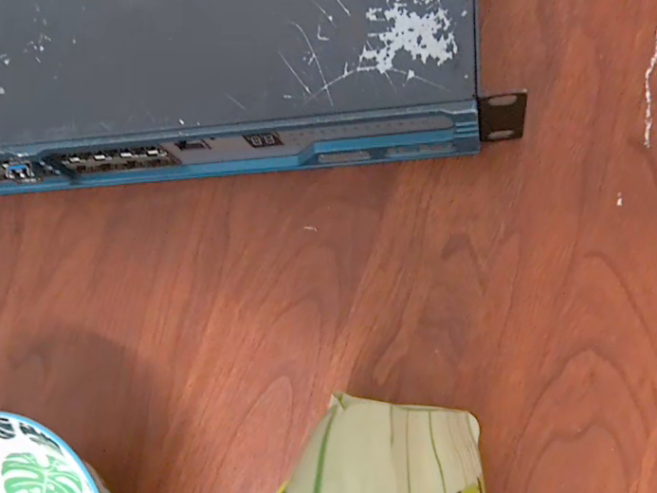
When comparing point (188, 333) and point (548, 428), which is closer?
point (548, 428)

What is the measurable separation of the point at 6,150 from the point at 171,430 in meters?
0.150

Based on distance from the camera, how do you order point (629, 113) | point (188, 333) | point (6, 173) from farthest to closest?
point (6, 173), point (188, 333), point (629, 113)

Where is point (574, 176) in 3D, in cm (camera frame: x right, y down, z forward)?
(11.7, -2.9, 30.1)

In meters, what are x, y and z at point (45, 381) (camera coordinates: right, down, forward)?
(-0.150, 0.070, 0.346)

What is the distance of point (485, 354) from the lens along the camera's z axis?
29.0cm

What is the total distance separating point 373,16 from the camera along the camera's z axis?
0.299 m

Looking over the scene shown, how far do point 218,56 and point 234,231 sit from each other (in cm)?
7.8

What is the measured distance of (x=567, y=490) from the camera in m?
0.264

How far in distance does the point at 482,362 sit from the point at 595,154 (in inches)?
4.17

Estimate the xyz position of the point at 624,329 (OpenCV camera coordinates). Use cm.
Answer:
(13.4, 3.5, 27.7)

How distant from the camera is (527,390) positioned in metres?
0.281

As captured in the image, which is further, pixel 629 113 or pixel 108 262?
pixel 108 262

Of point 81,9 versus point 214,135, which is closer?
point 214,135

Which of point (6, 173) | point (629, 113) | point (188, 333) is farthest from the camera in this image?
point (6, 173)

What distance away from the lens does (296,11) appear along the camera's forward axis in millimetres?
310

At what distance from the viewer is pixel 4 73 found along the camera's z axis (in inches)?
13.62

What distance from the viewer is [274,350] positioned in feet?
1.042

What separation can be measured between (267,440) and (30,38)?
21.9 centimetres

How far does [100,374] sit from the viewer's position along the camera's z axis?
339 millimetres

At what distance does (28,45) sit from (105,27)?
0.042 meters

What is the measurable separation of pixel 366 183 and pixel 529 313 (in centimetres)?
10.1

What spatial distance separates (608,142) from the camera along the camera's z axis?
0.301 m
